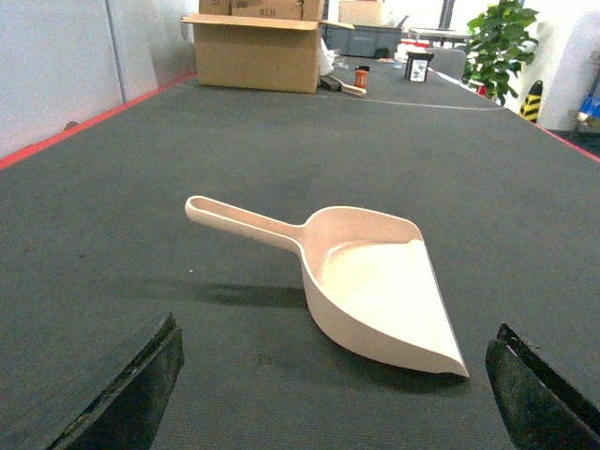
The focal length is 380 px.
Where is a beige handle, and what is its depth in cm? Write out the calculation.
Pixel: (202, 210)
Endpoints: (186, 205), (296, 239)
Size in pixels = √((296 − 186)² + (239 − 205)²) = 115 px
True size ≈ 11.9 cm
Depth = focal length × true size ÷ size in pixels = 380 × 11.9 ÷ 115 = 39.3 cm
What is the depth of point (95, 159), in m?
0.742
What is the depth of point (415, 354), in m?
0.316
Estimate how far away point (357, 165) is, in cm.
80.1
